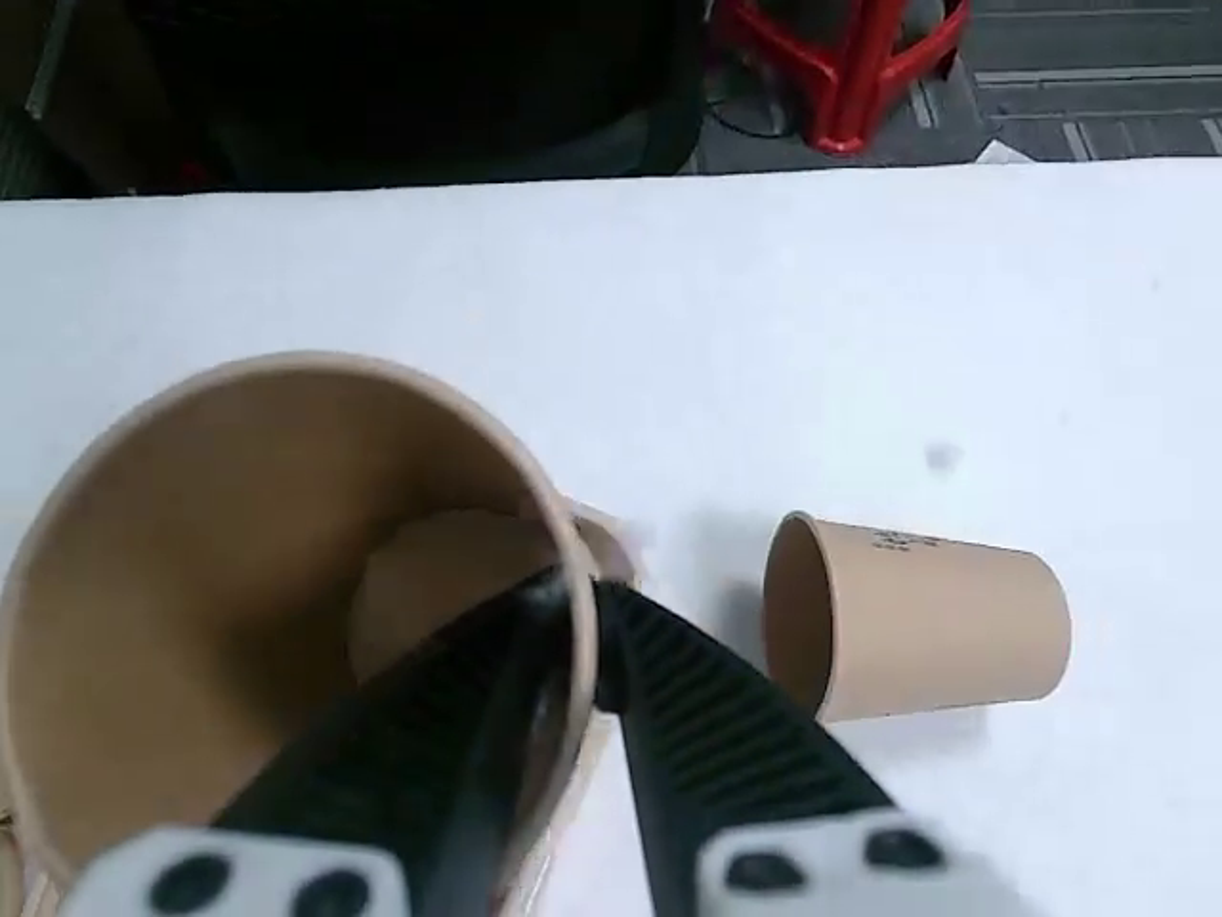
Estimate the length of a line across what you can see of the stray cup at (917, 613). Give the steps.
Actual span ≈ 5.8 cm
Opposite edges: (900, 713), (930, 537)
Span in the image = √((930 − 900)² + (713 − 537)²) = 179 px
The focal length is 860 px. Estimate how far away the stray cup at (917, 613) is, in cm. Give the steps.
Distance from the camera = focal length × actual span / span in the image = 860 × 5.8 / 179 = 27.9 cm
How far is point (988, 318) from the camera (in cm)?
37.8
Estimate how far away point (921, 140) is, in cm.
126.6
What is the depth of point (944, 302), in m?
0.382
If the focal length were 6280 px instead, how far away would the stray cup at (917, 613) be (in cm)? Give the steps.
Distance from the camera = focal length × actual span / span in the image = 6280 × 5.8 / 179 = 203.5 cm
